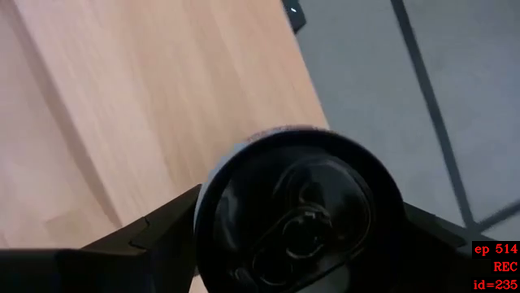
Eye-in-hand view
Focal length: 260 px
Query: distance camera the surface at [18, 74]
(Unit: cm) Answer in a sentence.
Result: Seen from the camera, the surface at [18, 74] lies at a depth of 32.3 cm.
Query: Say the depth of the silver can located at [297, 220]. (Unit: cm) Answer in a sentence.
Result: The z-distance from the camera to the silver can located at [297, 220] is 7.9 cm.
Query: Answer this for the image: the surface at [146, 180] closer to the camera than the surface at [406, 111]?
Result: yes
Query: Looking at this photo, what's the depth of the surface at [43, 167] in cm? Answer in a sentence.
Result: The photo places the surface at [43, 167] at a depth of 33.2 cm.
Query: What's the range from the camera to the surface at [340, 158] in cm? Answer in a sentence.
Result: From the lens, the surface at [340, 158] is about 8.1 cm away.
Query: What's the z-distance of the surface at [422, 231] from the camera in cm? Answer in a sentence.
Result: From the viewpoint of this photo, the surface at [422, 231] is 6.8 cm away.
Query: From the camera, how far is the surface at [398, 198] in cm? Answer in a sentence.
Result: The estimated depth of the surface at [398, 198] from the camera is 8.1 cm.
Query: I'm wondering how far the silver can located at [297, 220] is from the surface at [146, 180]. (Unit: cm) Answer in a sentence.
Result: The distance from the surface at [146, 180] to the silver can located at [297, 220] is 17.4 cm.
